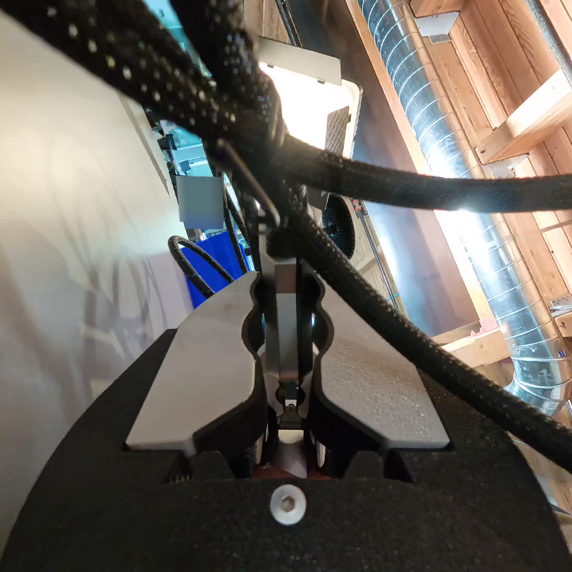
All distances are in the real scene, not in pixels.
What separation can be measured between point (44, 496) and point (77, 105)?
0.841ft

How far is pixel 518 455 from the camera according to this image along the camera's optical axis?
0.058m

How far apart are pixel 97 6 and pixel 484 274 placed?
210.8cm

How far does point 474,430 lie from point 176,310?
0.320m

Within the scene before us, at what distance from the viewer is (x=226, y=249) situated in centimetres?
50.7

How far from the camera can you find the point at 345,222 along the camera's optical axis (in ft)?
5.521

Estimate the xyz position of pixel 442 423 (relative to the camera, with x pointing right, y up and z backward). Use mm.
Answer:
(35, -31, -64)

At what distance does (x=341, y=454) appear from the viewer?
0.071m

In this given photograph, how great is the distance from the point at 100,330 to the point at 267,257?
95 millimetres

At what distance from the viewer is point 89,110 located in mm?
247

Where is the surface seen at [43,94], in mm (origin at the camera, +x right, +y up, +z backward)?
(-129, 101, -168)

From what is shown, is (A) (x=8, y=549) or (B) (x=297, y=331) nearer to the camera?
(A) (x=8, y=549)

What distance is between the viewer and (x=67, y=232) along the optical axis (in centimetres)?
14.5

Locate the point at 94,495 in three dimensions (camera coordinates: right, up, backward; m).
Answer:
(-0.035, -0.038, -0.053)

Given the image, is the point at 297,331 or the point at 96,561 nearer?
the point at 96,561

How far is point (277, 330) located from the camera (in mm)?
116

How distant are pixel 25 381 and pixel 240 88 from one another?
9.9 cm

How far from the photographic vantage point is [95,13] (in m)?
0.040

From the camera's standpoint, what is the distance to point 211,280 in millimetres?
485

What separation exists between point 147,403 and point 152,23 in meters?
0.073
